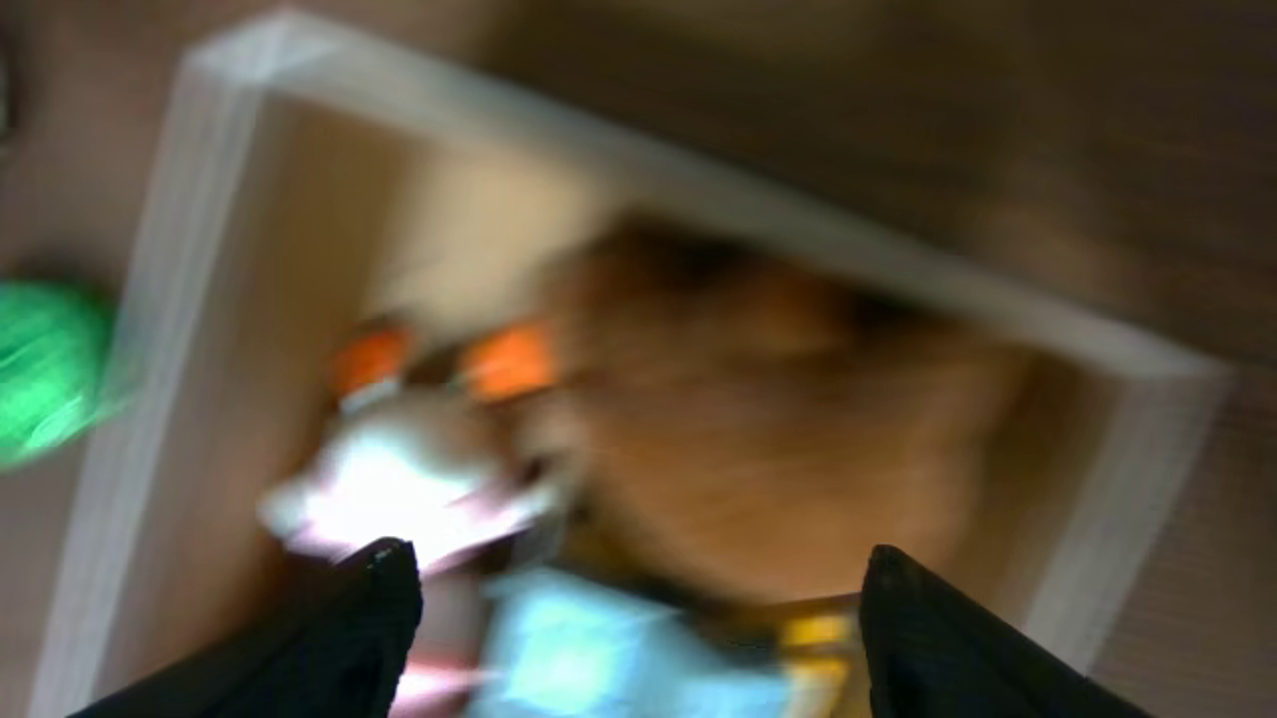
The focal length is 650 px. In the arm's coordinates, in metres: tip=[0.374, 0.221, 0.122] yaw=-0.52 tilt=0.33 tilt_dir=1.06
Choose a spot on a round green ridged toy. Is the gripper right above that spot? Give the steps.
Round green ridged toy: at (54, 320)
Spot straight below the gripper: (633, 474)
Error right in the image ≈ -0.186 m
Error up in the image ≈ 0.034 m
Image right, in the arm's axes = (cos(yaw), sin(yaw)) = (cos(-0.52), sin(-0.52)) = (0.868, -0.497)
Image up, in the arm's axes = (-sin(yaw), cos(yaw)) = (0.497, 0.868)
Move = error right × image right + error up × image up = -0.186 × (0.868, -0.497) + 0.034 × (0.497, 0.868) = (-0.145, 0.122) m
Goal = tip + move = (0.374, 0.221) + (-0.145, 0.122) = (0.229, 0.343) m
Distance to move = √((-0.145)² + 0.122²) = 0.189 m
Lined up (within 0.02 m)? 0.189 ≥ 0.02, so no
